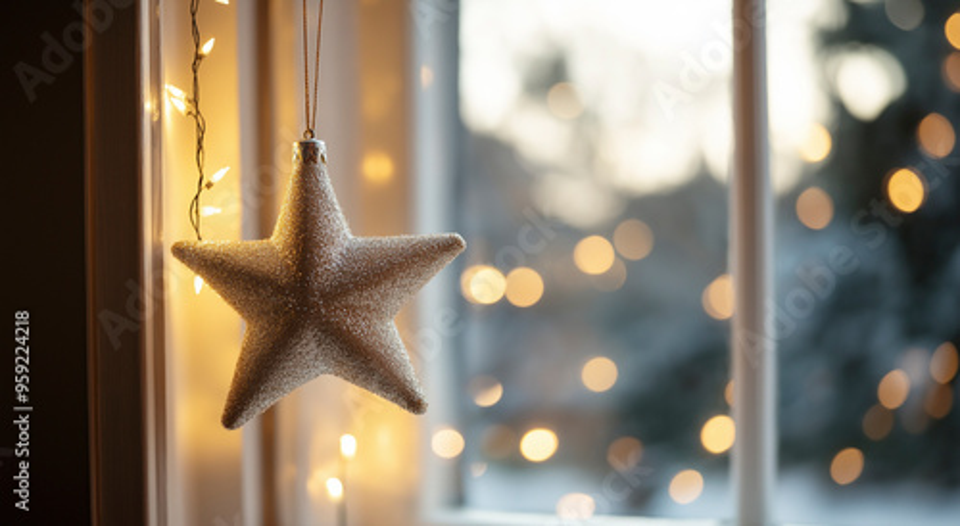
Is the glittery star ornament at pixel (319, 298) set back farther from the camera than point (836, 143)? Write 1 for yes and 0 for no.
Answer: 0
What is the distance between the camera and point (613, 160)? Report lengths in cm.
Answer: 43.2
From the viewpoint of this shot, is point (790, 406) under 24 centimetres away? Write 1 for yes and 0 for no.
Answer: 0
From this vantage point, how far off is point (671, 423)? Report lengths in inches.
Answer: 16.9
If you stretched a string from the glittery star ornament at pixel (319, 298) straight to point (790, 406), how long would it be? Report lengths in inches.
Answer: 8.7
